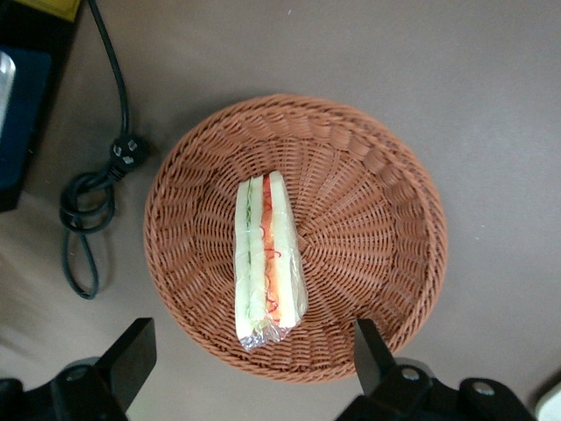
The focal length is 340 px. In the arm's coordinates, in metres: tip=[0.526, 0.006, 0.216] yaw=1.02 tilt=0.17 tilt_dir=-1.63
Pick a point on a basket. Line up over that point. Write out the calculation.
Basket: pixel (366, 206)
Going straight down, the gripper lands at: (294, 231)
Error right in the image ≈ 0.069 m
Error up in the image ≈ 0.013 m
Image right, in the arm's axes = (cos(yaw), sin(yaw)) = (cos(1.02), sin(1.02)) = (0.523, 0.852)
Image up, in the arm's axes = (-sin(yaw), cos(yaw)) = (-0.852, 0.523)
Move = error right × image right + error up × image up = 0.069 × (0.523, 0.852) + 0.013 × (-0.852, 0.523) = (0.025, 0.066) m
Target = tip + move = (0.526, 0.006) + (0.025, 0.066) = (0.551, 0.072) m
Length of the move = √(0.025² + 0.066²) = 0.071 m
Already lined up (within 0.02 m)? 0.071 ≥ 0.02, so no
